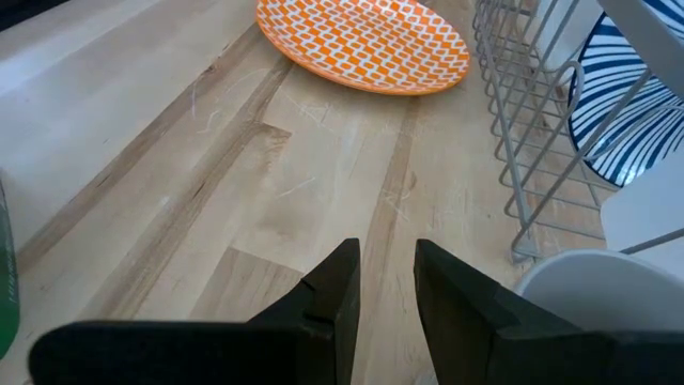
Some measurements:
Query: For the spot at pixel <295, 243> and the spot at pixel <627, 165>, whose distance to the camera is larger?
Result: spot at pixel <627, 165>
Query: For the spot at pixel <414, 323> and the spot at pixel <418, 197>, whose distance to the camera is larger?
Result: spot at pixel <418, 197>
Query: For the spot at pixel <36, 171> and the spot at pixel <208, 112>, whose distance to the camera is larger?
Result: spot at pixel <208, 112>
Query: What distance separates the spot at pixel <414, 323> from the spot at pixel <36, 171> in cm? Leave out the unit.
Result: 22.8
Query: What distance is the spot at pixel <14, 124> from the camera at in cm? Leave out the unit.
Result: 21.2
